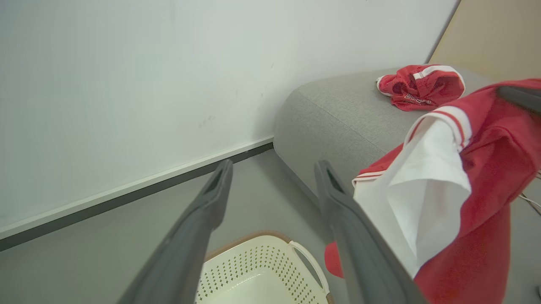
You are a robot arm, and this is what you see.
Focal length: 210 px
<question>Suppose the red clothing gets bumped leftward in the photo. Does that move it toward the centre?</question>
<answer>Yes</answer>
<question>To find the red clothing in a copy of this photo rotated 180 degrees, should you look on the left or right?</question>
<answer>Left</answer>
